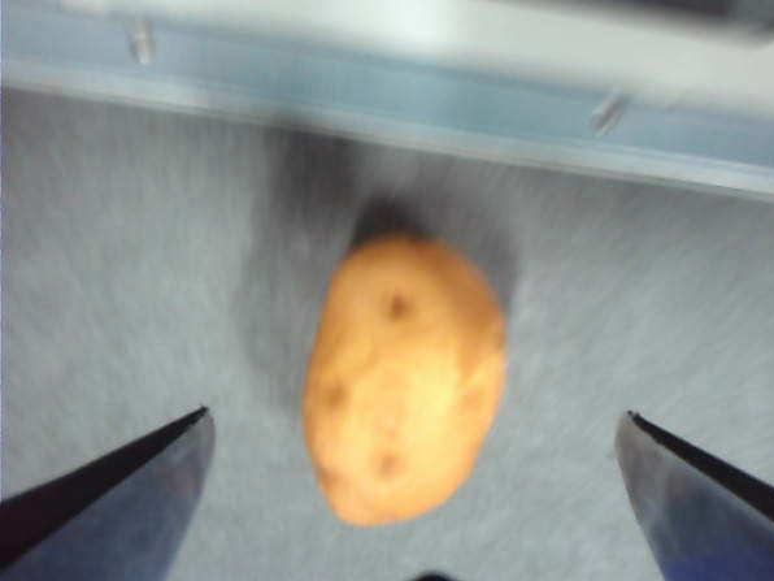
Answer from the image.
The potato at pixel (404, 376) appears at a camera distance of 0.16 m.
